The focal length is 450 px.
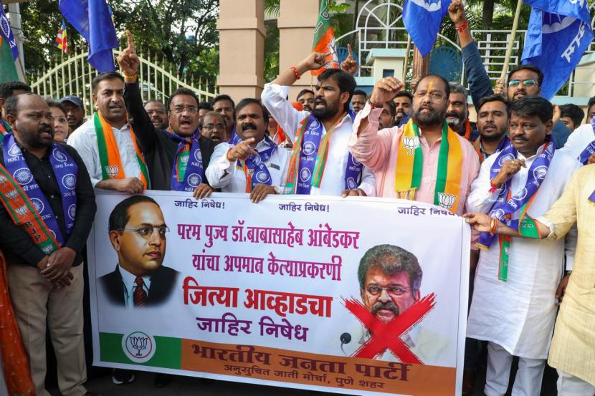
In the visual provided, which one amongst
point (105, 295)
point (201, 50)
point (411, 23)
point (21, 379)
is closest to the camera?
point (21, 379)

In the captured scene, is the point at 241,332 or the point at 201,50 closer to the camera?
the point at 241,332

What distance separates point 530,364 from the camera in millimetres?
2775

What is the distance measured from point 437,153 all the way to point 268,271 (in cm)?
136

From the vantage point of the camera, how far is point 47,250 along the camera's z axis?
271cm

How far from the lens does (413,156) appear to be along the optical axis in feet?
9.84

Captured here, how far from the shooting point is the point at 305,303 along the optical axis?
2.85 meters

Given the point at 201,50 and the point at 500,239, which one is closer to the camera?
the point at 500,239

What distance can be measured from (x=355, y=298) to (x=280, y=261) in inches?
20.8

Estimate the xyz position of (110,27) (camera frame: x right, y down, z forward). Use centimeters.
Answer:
(-188, -171, 450)

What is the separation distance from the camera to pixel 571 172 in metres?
2.71

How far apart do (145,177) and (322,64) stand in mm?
1588

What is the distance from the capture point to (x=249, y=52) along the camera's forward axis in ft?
26.2

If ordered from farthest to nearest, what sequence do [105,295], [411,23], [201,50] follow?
[201,50] → [411,23] → [105,295]

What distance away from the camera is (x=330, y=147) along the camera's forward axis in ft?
10.7

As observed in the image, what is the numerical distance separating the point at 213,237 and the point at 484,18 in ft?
42.5

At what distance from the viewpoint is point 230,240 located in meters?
2.96

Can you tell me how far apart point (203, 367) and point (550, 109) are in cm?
273

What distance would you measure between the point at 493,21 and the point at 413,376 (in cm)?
1493

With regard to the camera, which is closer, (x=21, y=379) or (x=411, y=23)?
(x=21, y=379)

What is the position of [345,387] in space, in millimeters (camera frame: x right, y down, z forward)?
(298, 1187, 2805)

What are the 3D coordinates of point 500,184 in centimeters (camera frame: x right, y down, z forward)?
(121, -8, 269)

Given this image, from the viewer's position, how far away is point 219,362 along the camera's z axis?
2.98 m
